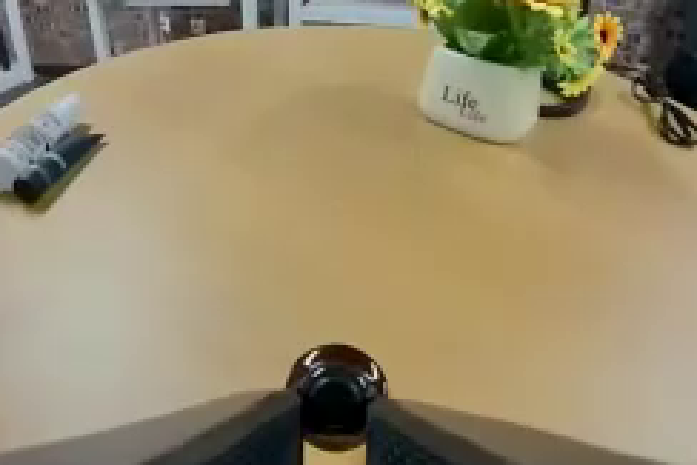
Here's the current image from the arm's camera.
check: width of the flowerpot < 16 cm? Yep
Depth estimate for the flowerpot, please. 40.8 cm
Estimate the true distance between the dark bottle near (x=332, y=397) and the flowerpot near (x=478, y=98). 36.0 cm
